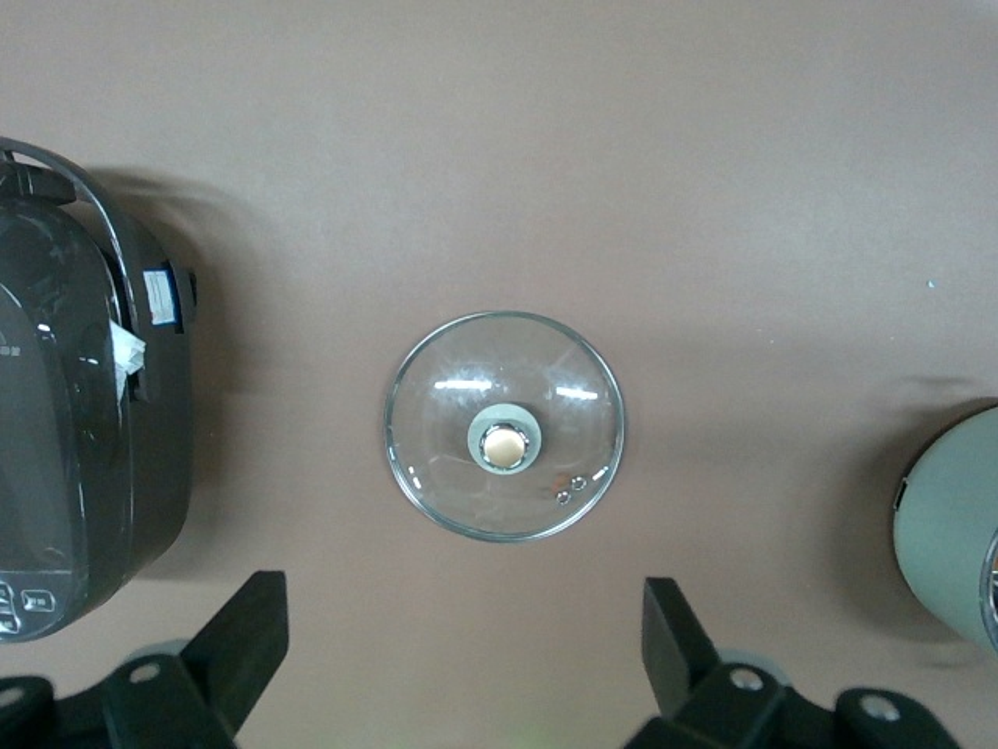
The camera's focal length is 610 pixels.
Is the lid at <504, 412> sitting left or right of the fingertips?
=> right
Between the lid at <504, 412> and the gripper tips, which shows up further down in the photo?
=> the gripper tips
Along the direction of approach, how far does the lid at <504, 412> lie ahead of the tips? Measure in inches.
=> approx. 16 inches
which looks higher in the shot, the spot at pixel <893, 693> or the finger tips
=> the finger tips
